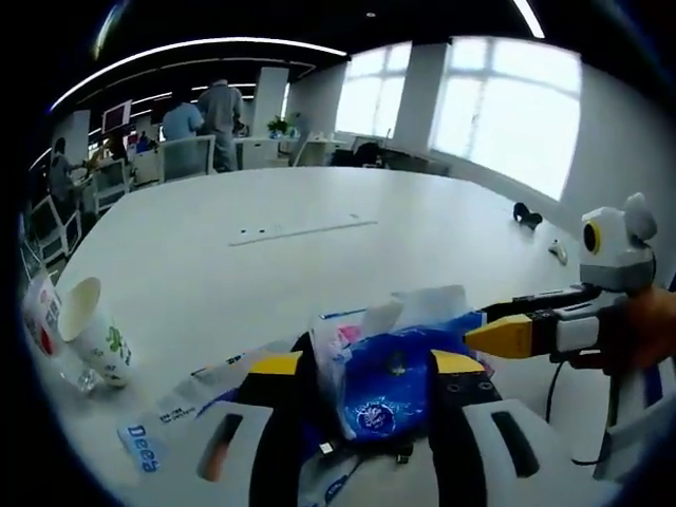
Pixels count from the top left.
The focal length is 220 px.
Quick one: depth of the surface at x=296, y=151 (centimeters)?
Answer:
186cm.
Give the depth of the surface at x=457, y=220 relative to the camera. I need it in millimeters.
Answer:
595mm.
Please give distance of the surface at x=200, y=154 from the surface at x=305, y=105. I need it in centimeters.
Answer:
447cm.
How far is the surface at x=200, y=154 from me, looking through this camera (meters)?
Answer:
1.18m.
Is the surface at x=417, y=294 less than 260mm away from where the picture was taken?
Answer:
Yep.
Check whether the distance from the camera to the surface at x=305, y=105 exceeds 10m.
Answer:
Nope.
